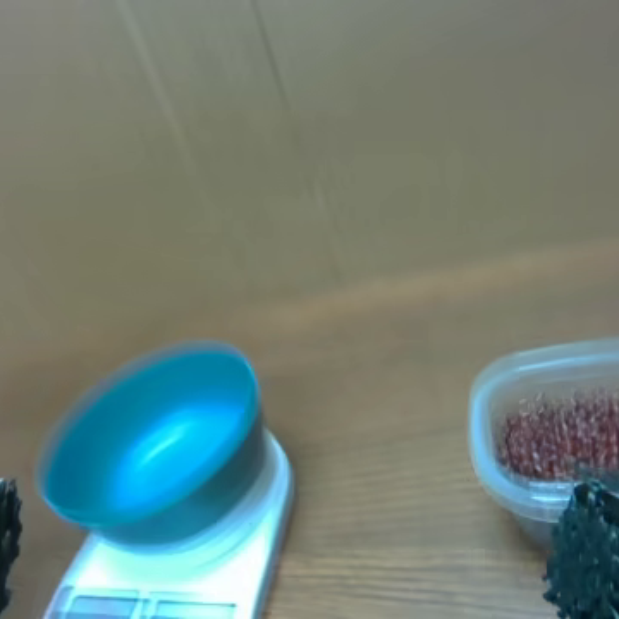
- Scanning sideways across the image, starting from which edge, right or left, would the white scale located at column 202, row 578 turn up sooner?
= left
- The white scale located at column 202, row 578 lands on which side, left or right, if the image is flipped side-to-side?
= right
